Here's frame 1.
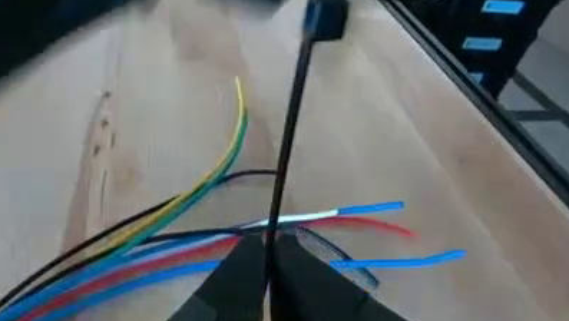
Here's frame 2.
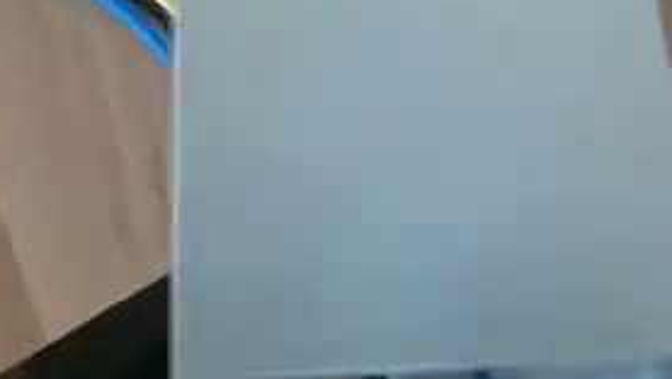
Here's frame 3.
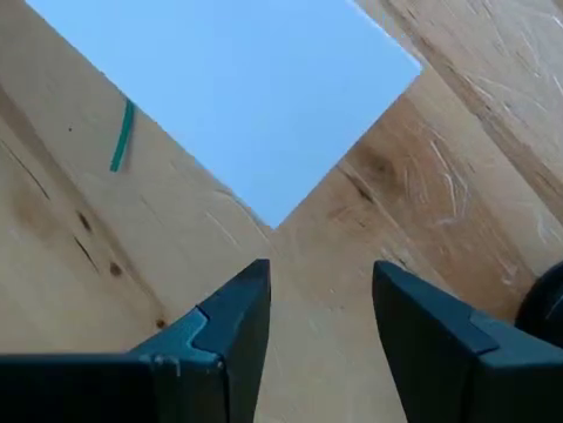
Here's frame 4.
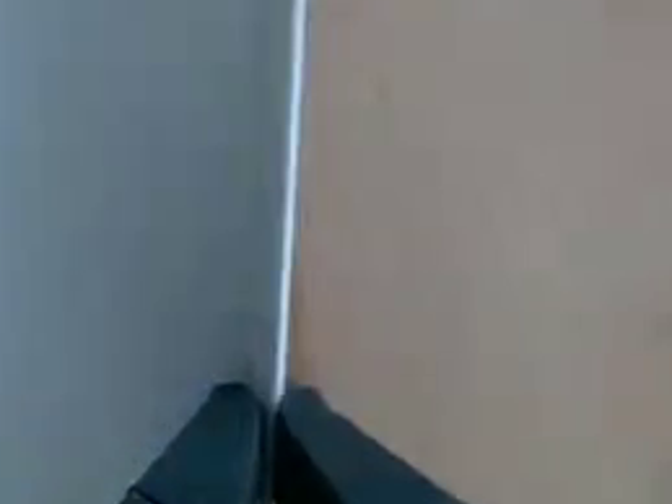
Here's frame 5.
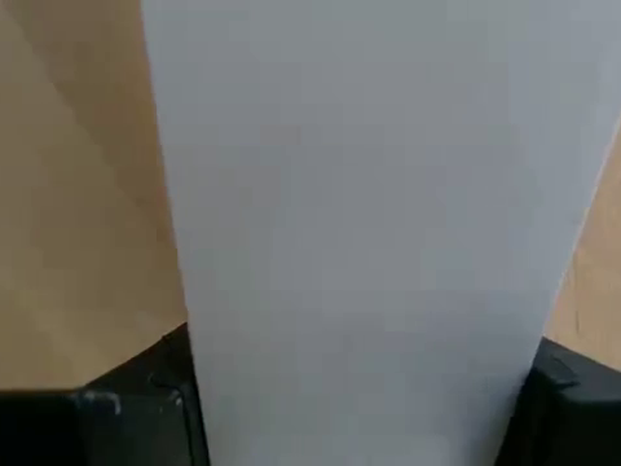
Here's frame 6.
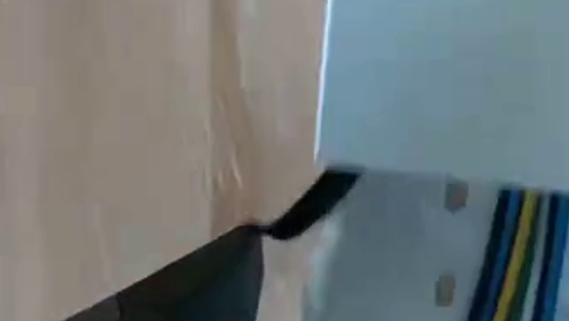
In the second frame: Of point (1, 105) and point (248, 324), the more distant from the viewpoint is point (1, 105).
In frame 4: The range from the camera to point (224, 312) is 11.6 cm.
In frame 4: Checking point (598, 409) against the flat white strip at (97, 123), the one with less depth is the flat white strip at (97, 123).
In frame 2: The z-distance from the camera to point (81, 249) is 13.4 cm.
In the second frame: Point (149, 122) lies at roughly 14.0 cm from the camera.
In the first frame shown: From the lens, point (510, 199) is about 25.3 cm away.
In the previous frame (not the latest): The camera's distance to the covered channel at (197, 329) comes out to 6.3 cm.
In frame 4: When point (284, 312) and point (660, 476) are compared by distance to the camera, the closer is point (284, 312).
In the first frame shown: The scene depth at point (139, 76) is 27.2 cm.
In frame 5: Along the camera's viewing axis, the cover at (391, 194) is 5.5 cm out.
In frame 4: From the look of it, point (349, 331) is 13.0 cm from the camera.
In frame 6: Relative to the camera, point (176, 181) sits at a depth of 14.1 cm.
